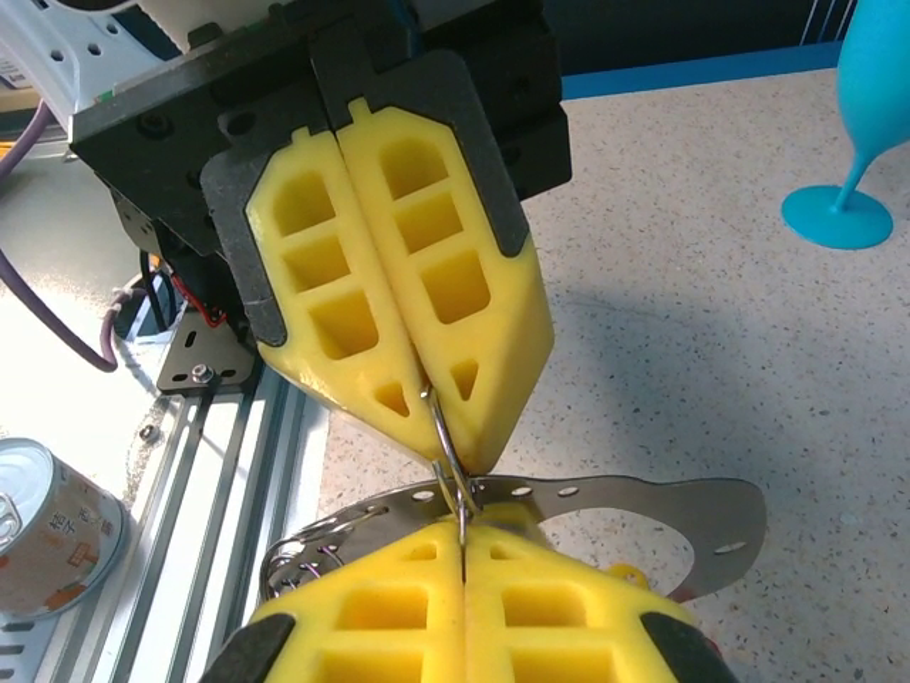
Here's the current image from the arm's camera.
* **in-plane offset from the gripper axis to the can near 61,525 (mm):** left 198 and down 128
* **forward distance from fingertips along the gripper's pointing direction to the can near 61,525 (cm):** 13.6
